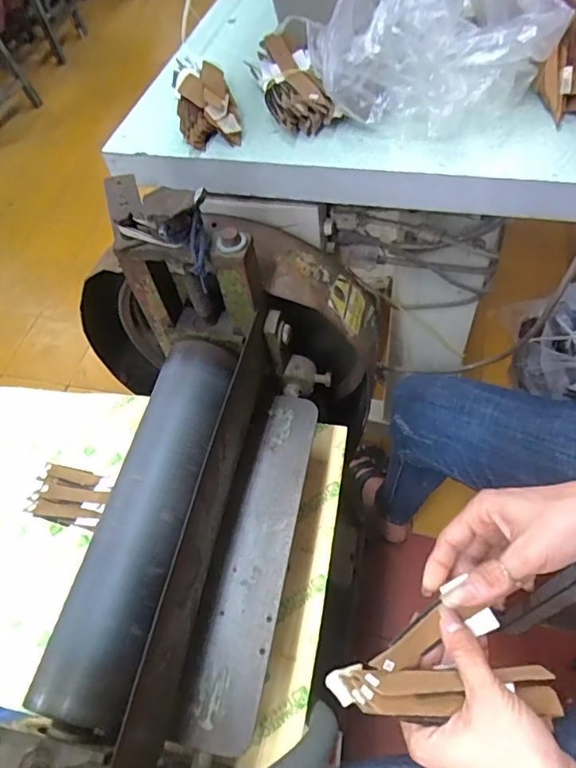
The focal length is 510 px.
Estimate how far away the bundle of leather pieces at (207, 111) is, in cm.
50.8
